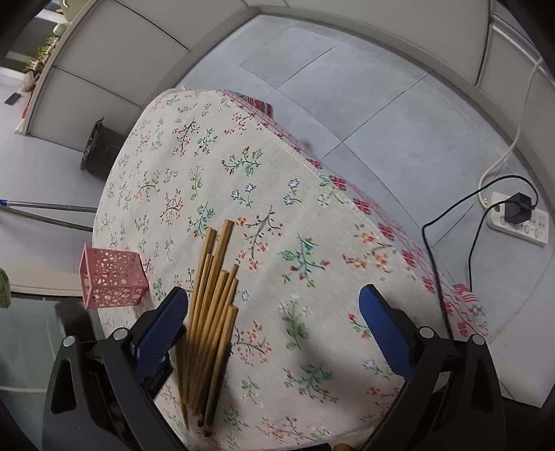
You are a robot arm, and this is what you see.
The spot at <351, 300> has a depth from the camera of 150 mm.
The z-distance from the camera to the spot at <148, 74> is 736 mm.
The extra depth of the spot at <203, 183> over the spot at <398, 259> is 107 mm.
The 3D distance between the spot at <148, 74> and the spot at <203, 183> comes to 1050 mm.
